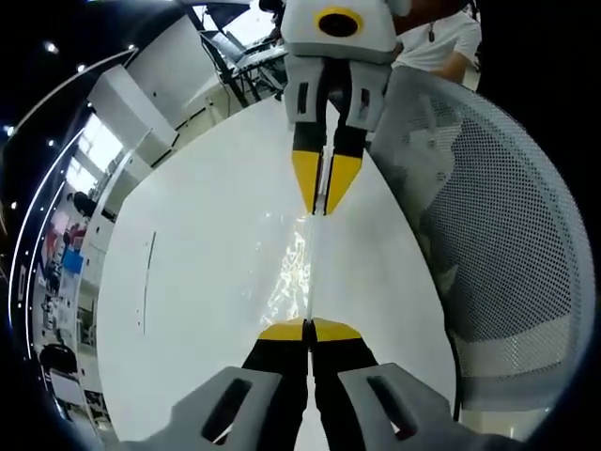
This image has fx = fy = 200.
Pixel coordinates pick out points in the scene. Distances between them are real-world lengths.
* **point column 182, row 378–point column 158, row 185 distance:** 68.2 cm
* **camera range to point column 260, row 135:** 47.2 cm
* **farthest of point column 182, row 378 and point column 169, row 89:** point column 169, row 89
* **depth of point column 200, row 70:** 250.4 cm
